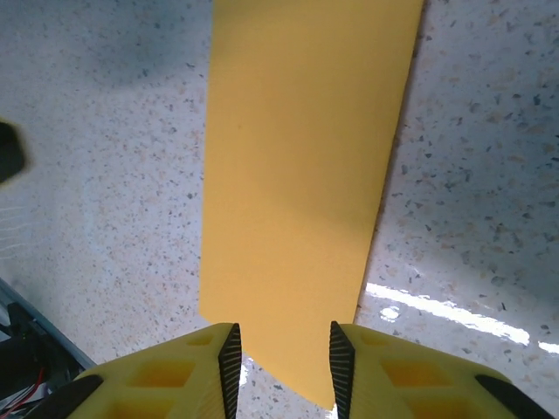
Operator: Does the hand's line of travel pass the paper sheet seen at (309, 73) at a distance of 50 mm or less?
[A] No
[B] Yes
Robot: [A] No
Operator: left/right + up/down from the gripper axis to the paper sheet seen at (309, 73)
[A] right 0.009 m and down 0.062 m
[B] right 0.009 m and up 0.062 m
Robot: [B] right 0.009 m and up 0.062 m
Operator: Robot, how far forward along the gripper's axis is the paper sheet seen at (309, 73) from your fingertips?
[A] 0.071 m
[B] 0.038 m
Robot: [A] 0.071 m
